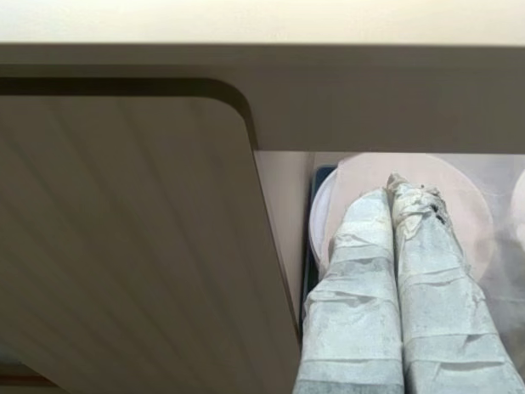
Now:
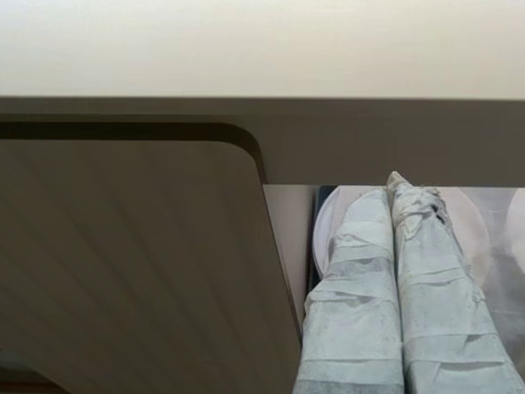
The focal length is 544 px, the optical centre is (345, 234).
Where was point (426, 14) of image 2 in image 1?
out of view
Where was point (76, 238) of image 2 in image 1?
[53, 211]
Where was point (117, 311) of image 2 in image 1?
[102, 295]
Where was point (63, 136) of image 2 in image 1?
[32, 91]
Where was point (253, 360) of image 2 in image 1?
[247, 349]
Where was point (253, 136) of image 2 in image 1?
[242, 93]
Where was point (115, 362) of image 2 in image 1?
[102, 351]
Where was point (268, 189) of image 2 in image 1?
[259, 157]
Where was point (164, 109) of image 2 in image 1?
[142, 58]
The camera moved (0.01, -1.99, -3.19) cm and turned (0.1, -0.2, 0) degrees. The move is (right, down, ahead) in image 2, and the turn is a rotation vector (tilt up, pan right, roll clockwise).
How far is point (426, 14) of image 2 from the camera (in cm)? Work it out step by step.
Match in image 1: out of view, so can't triangulate
Depth by eye: about 34.9 cm
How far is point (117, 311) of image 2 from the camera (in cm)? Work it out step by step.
Match in image 1: (102, 295)
Lens distortion: small
Corrected for the turn = (102, 295) rotated by (-0.1, 0.2, 0) degrees = (104, 296)
Disparity in y = 296 - 311 = -15 px
Pixels from centre = 296 - 234 = 62 px
Depth = (focal length * move down - pixels from centre * move ahead) / disparity = (544 * (-1.99) - 62 * (-3.19)) / (-15) = (-1082.56 - (-197.78)) / (-15) = -884.78 / (-15) = 59.0 cm
